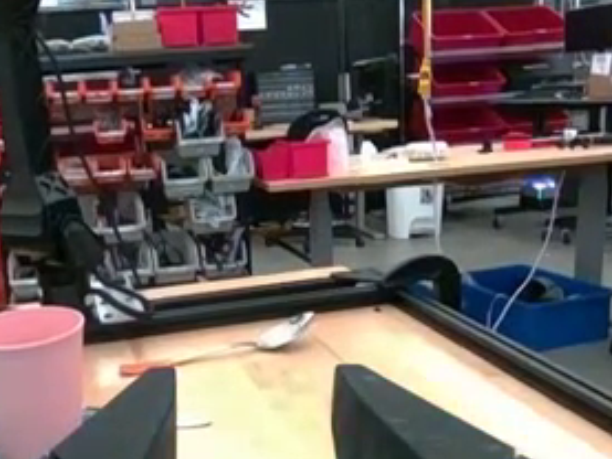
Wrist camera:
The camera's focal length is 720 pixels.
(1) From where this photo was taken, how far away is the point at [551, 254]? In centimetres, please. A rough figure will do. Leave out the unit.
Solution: 360
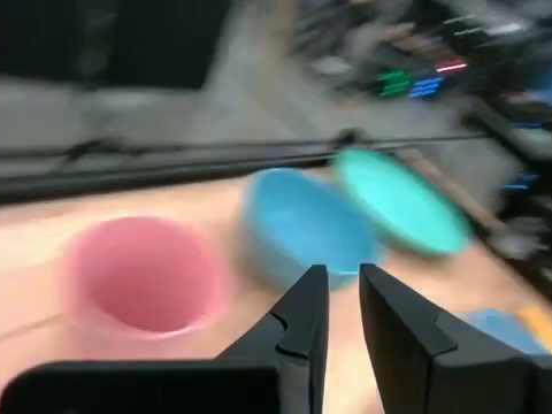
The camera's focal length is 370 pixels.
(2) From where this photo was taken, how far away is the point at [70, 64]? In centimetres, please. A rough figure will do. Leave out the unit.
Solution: 199
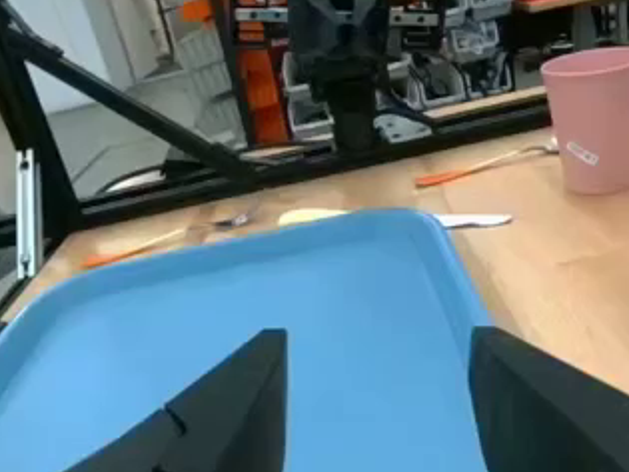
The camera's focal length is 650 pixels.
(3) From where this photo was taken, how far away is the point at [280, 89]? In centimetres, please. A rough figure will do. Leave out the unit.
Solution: 261
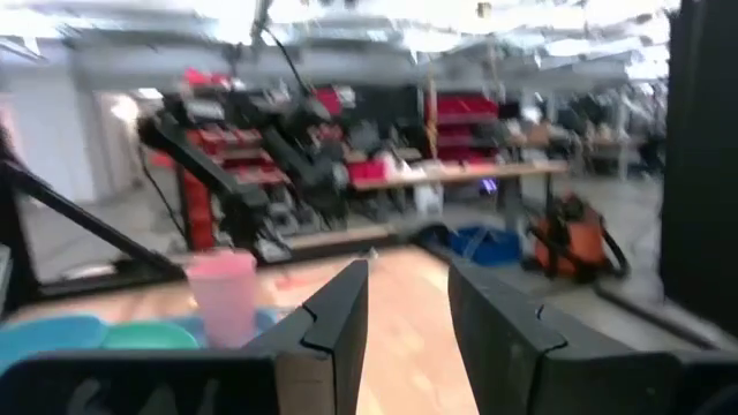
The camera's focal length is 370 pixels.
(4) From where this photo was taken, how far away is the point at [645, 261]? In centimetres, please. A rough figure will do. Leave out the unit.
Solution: 276
